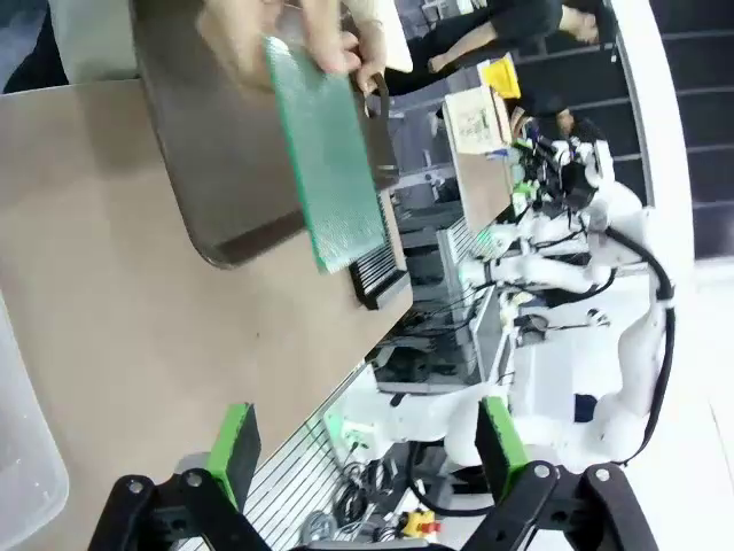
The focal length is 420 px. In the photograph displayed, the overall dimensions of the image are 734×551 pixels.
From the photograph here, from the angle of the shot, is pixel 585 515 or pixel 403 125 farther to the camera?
pixel 403 125

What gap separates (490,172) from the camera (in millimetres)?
2208

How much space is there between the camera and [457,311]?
1980mm

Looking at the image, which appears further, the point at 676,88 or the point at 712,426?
the point at 676,88

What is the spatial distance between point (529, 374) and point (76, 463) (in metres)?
2.268

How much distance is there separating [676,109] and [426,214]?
14.338 feet

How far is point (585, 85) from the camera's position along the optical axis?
4660mm

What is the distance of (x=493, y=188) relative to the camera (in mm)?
2211

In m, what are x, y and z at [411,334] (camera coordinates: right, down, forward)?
(0.232, 0.285, 2.199)

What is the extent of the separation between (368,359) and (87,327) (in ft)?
7.178

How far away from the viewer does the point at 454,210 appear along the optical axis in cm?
229.5

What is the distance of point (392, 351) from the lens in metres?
2.649

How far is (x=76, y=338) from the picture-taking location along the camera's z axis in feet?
1.223

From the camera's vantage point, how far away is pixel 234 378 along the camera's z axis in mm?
576

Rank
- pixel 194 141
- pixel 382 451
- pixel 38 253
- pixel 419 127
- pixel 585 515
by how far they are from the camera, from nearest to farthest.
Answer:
pixel 585 515, pixel 194 141, pixel 38 253, pixel 382 451, pixel 419 127

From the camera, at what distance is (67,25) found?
0.387 m

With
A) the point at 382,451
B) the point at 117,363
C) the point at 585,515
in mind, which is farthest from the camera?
the point at 382,451

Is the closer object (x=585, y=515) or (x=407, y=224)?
(x=585, y=515)

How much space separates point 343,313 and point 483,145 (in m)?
1.257

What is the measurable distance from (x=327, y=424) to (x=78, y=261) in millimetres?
719

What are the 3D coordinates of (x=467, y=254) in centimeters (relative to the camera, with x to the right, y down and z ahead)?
(51.4, -13.9, 210.0)

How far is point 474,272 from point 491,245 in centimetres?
72.1

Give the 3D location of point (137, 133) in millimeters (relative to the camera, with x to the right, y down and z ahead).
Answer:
(-298, -190, 455)
